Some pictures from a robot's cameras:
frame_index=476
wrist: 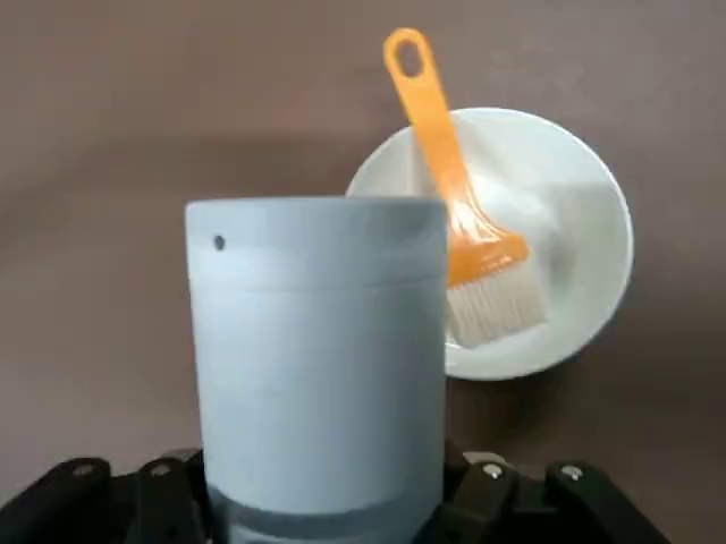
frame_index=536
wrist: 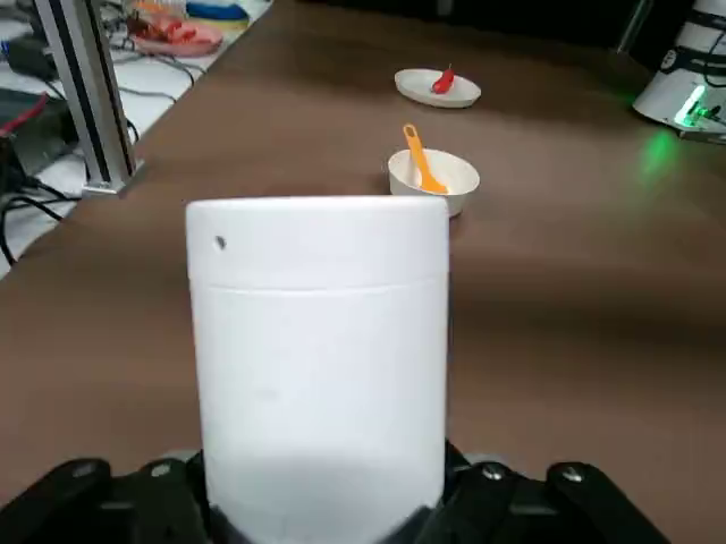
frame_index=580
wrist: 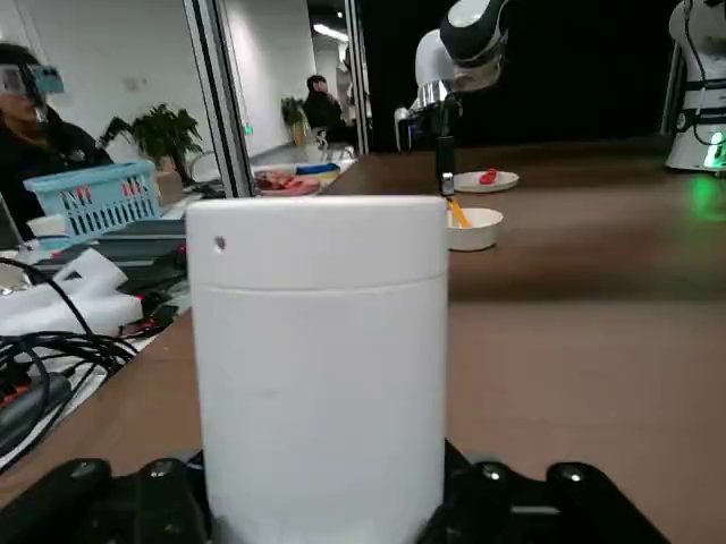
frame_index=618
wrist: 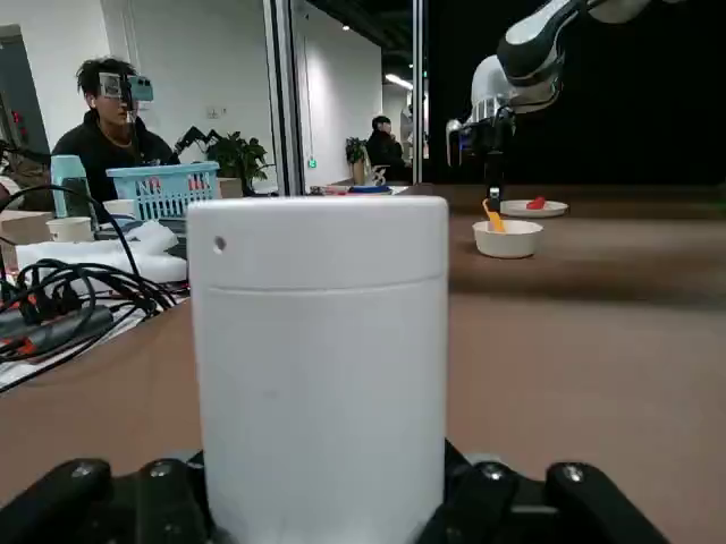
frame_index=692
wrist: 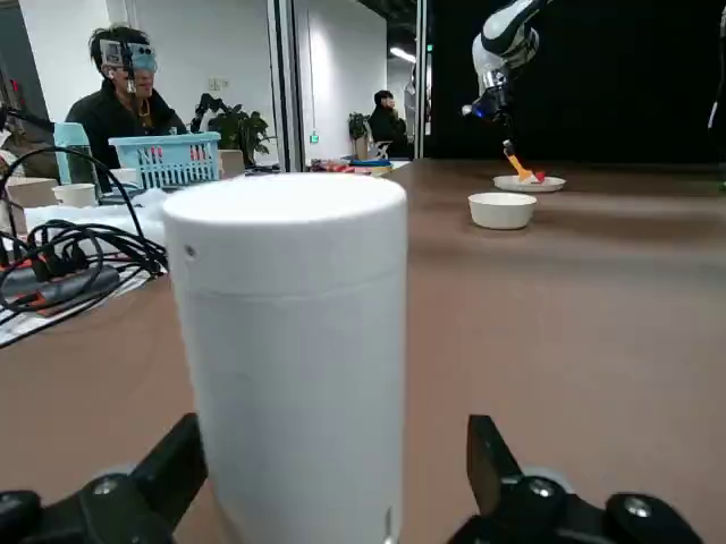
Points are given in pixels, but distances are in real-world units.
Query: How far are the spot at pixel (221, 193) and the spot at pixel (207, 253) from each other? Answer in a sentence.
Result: As the crow flies, the spot at pixel (221, 193) to the spot at pixel (207, 253) is 26 millimetres.
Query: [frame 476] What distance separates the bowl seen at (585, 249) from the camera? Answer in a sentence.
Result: The depth at the bowl seen at (585, 249) is 184 millimetres.
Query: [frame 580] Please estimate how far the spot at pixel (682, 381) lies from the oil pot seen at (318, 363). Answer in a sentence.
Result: In the real scene, the spot at pixel (682, 381) and the oil pot seen at (318, 363) are separated by 441 millimetres, point to point.
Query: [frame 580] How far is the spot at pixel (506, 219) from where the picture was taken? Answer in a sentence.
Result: Measured from the camera, the spot at pixel (506, 219) is 888 millimetres away.
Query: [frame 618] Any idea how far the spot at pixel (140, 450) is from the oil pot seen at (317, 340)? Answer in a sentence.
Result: The distance from the spot at pixel (140, 450) to the oil pot seen at (317, 340) is 292 millimetres.
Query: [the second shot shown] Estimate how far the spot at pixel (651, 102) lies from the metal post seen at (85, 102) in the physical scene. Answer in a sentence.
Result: Measured point to point, the metal post seen at (85, 102) and the spot at pixel (651, 102) are 1074 millimetres apart.
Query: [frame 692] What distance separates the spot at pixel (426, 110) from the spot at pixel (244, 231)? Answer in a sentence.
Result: The direct distance between the spot at pixel (426, 110) and the spot at pixel (244, 231) works out to 1946 millimetres.
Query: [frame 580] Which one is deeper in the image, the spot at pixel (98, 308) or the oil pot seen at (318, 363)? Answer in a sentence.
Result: Of the oil pot seen at (318, 363) and the spot at pixel (98, 308), the more remote from the camera is the spot at pixel (98, 308).
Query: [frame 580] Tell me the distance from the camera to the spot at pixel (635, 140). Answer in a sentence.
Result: Measured from the camera, the spot at pixel (635, 140) is 1529 millimetres away.
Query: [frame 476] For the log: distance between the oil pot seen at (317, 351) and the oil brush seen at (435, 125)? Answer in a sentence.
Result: Between the oil pot seen at (317, 351) and the oil brush seen at (435, 125), the distance is 141 millimetres.
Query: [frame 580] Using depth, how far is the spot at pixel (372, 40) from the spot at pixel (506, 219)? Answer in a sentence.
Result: The real-world distance between the spot at pixel (372, 40) and the spot at pixel (506, 219) is approximately 1147 millimetres.
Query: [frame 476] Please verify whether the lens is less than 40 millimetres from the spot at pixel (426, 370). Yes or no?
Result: No.
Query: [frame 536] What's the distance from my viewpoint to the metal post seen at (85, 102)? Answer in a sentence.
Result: From the look of it, the metal post seen at (85, 102) is 462 millimetres from the camera.
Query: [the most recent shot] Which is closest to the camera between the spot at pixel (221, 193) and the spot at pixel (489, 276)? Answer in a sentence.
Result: Between the spot at pixel (221, 193) and the spot at pixel (489, 276), the one more in the foreground is the spot at pixel (221, 193).
